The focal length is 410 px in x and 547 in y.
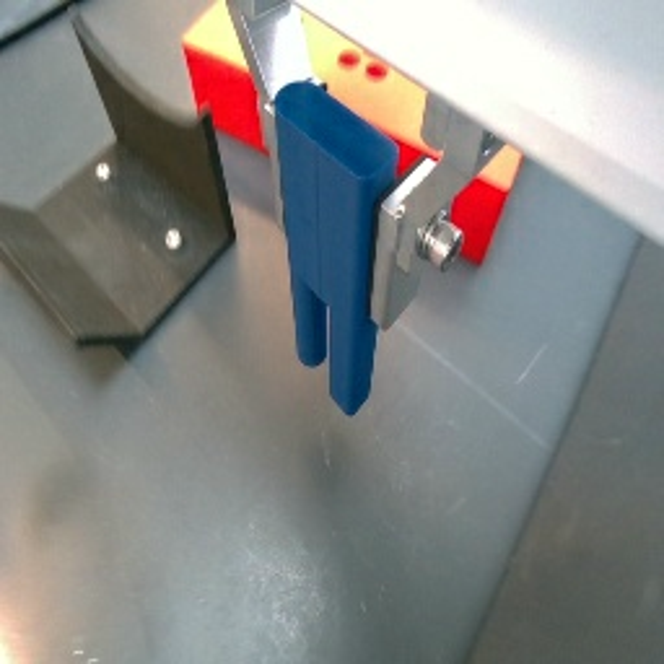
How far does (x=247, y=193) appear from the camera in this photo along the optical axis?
285 millimetres

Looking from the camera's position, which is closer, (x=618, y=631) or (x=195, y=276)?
(x=618, y=631)

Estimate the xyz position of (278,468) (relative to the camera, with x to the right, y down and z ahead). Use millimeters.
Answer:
(-23, 52, 207)

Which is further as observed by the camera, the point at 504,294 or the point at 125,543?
the point at 504,294

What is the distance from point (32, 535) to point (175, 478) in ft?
0.23

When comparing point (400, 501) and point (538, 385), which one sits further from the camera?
point (538, 385)

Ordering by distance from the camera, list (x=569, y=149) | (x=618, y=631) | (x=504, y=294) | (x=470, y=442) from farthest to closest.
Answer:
1. (x=504, y=294)
2. (x=470, y=442)
3. (x=618, y=631)
4. (x=569, y=149)

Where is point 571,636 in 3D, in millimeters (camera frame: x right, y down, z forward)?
(91, 84, 148)

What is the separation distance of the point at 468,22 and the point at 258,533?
0.18 metres

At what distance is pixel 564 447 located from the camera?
20.0 centimetres

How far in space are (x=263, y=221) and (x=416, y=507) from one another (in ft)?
0.55

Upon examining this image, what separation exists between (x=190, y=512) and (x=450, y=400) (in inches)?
5.58

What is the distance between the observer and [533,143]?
6.6 centimetres

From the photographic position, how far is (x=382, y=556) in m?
0.19

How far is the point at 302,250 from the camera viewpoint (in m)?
0.14

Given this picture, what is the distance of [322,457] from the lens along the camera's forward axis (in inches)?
8.22

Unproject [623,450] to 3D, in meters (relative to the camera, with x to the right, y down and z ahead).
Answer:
(0.134, 0.040, 0.179)

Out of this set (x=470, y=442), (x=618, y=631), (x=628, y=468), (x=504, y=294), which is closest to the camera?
(x=618, y=631)

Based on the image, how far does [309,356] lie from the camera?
195 mm

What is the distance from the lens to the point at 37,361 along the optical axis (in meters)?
0.23

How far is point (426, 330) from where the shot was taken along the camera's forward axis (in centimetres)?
23.9

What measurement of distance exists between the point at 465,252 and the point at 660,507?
14.1 cm
